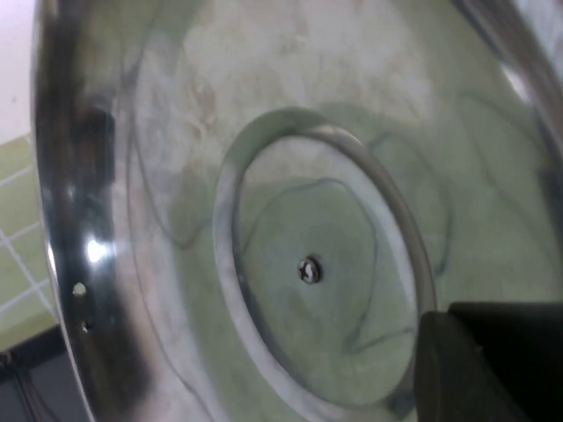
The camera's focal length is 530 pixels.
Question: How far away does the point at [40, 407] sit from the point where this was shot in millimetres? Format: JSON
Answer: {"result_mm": 329}

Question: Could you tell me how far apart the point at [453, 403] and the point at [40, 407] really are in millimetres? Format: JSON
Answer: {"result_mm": 318}

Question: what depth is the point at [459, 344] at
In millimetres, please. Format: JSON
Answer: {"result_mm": 95}

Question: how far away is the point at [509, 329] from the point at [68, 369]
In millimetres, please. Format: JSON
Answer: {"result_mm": 308}

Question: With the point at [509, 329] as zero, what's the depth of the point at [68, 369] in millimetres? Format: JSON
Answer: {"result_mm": 238}

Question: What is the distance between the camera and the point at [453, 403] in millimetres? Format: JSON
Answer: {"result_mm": 77}

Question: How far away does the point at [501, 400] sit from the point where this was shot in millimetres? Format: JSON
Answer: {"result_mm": 77}

